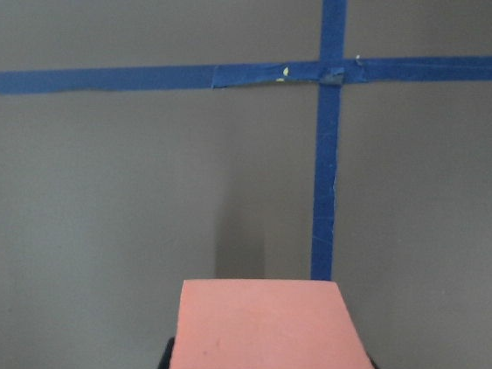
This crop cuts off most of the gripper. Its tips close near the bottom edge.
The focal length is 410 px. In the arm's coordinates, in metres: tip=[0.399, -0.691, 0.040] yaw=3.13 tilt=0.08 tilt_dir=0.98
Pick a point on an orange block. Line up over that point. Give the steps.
Orange block: at (266, 349)
Going straight down, the gripper lands at: (259, 317)
Gap right in the picture ≈ 0.002 m
Gap up in the picture ≈ 0.022 m (measured parallel to the ground, though from here the point appears below the landing spot)
Picture right, in the arm's axes = (cos(yaw), sin(yaw)) = (cos(3.13), sin(3.13)) = (-1.000, 0.012)
Picture up, in the arm's axes = (-sin(yaw), cos(yaw)) = (-0.012, -1.000)
Move = gap right × picture right + gap up × picture up = 0.002 × (-1.000, 0.012) + 0.022 × (-0.012, -1.000) = (-0.002, -0.022) m
Goal = tip + move = (0.399, -0.691) + (-0.002, -0.022) = (0.397, -0.713) m
Length of the move = √((-0.002)² + (-0.022)²) = 0.022 m
Lined up already (within 0.02 m)? 0.022 ≥ 0.02, so no
